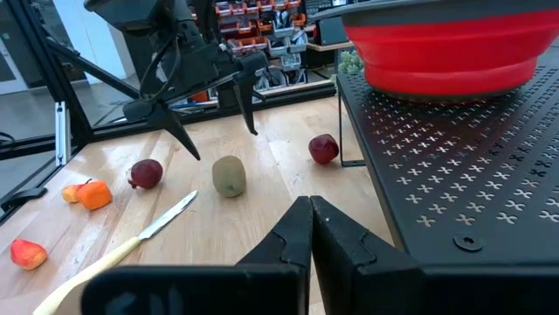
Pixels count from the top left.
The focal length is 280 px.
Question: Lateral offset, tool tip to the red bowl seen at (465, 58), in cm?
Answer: right: 12

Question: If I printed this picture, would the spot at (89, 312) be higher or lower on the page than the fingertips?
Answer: Lower.

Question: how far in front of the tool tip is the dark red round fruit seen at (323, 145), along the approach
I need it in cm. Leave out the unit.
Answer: 31

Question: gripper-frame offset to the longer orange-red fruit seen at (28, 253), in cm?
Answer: left: 30, down: 16 and forward: 16

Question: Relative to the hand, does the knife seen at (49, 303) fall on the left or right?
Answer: left

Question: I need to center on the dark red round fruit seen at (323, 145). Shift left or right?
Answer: right

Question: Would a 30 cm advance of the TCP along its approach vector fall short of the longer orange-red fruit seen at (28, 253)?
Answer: No.

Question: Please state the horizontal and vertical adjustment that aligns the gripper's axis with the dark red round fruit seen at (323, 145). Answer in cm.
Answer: right: 5 and down: 7

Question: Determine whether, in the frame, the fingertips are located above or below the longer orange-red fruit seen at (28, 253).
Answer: Above.

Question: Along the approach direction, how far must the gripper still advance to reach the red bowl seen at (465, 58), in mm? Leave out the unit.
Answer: 116

